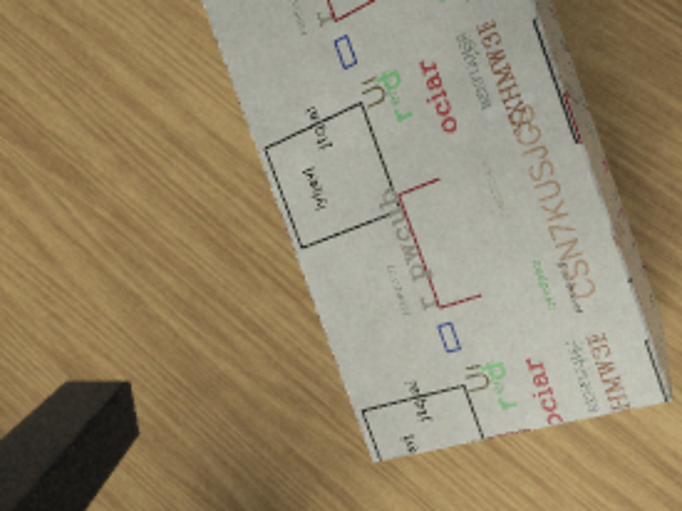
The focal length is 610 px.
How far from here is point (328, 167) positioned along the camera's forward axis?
0.584ft

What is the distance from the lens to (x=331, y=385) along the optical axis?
0.942ft

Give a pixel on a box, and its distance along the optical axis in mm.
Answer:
(440, 164), 163 mm

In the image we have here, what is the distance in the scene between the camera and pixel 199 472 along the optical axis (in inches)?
13.09

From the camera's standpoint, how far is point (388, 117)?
0.549 ft
